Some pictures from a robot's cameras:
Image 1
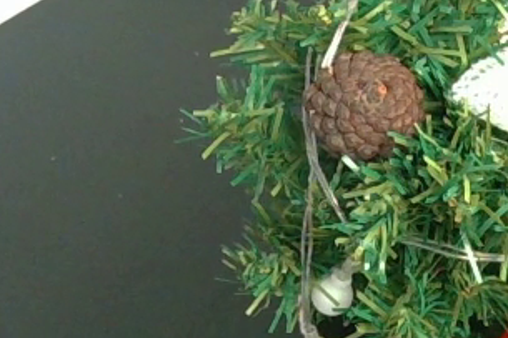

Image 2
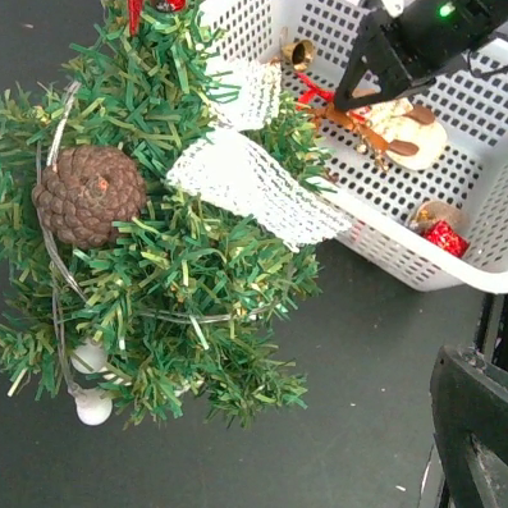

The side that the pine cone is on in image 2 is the left.
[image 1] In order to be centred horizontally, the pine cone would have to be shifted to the left.
